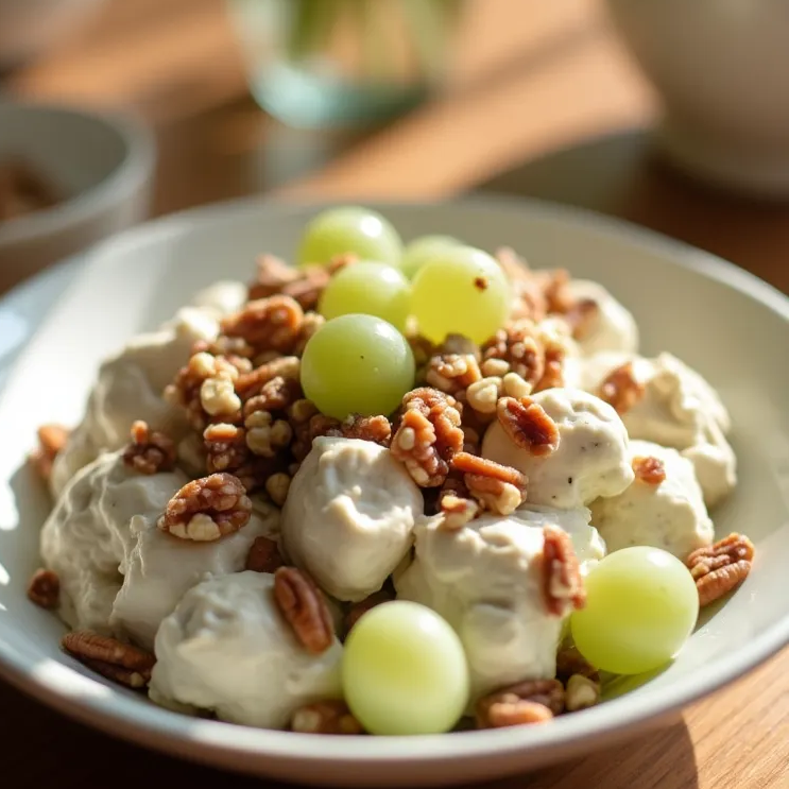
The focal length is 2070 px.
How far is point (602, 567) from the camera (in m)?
0.379
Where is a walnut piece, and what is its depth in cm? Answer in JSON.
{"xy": [428, 435], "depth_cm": 38.3}
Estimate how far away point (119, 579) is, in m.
0.395
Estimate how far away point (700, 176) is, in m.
0.569
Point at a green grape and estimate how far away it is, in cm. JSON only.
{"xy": [635, 611], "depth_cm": 36.7}
